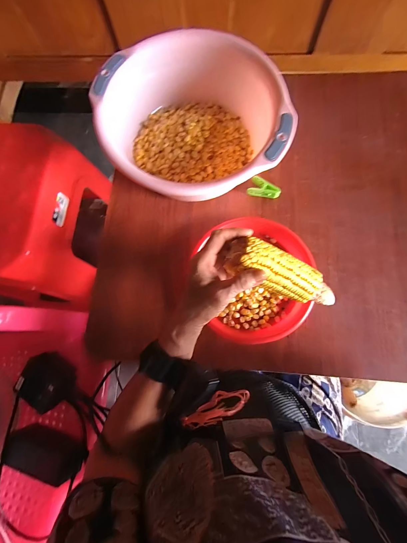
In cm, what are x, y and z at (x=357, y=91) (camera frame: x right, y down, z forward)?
(32.4, -38.1, 49.3)

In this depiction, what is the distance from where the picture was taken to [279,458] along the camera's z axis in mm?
258

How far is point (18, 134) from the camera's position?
1.494ft

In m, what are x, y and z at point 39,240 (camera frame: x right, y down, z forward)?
(-0.305, -0.058, 0.433)

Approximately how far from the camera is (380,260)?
1.353 ft

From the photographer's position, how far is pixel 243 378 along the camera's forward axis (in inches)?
15.79

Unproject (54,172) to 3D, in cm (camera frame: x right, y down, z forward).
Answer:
(-29.4, -19.5, 46.2)

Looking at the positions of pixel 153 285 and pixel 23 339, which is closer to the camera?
pixel 153 285

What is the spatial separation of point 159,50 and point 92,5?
0.39 meters

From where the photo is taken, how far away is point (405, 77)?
49.0 cm

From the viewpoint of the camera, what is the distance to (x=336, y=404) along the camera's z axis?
17.54 inches

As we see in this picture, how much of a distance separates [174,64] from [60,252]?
1.364 ft

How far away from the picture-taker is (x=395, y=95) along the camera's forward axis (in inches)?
19.10

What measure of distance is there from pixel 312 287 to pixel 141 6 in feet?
2.63

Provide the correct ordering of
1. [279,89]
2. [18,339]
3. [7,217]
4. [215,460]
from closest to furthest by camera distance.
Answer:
1. [215,460]
2. [279,89]
3. [7,217]
4. [18,339]

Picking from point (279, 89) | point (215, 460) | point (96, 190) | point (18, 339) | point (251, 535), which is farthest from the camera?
point (96, 190)

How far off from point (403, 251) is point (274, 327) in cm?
26.8

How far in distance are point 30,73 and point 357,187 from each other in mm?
1048

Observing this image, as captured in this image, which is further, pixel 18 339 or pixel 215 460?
pixel 18 339

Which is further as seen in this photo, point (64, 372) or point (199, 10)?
point (199, 10)

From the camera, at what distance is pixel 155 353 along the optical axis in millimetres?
289

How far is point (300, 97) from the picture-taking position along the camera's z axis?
0.49 meters

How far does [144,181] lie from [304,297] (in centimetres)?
27.5
